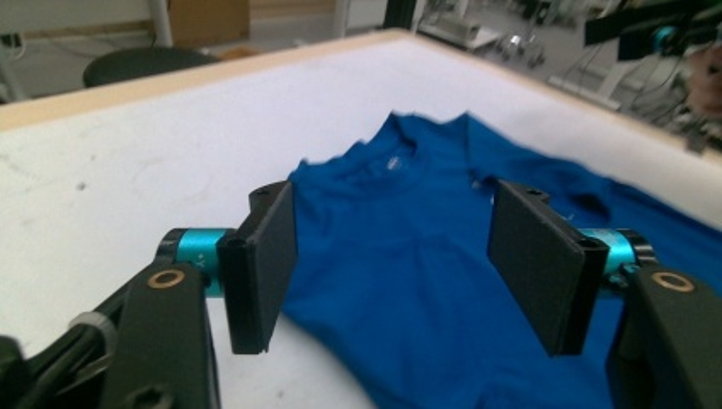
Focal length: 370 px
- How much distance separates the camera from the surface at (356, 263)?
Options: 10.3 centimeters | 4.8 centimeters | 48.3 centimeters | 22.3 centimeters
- 22.3 centimeters
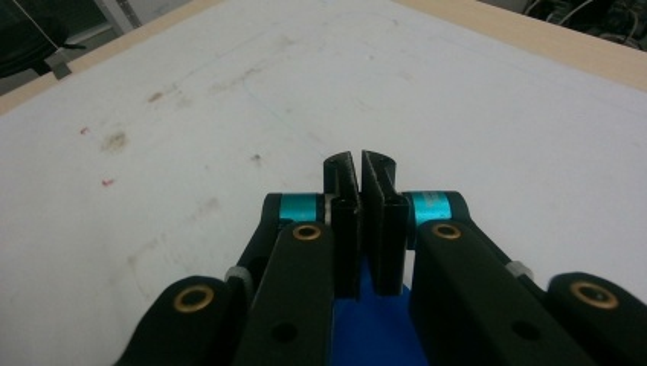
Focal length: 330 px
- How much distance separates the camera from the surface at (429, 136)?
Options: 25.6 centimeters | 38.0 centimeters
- 25.6 centimeters
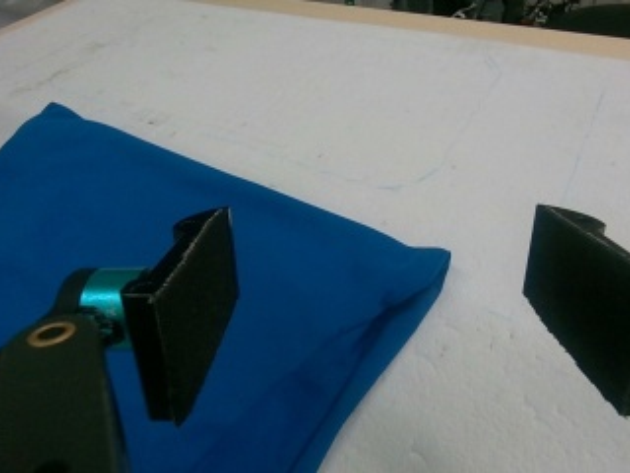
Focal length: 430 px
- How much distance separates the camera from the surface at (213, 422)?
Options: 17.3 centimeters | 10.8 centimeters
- 17.3 centimeters
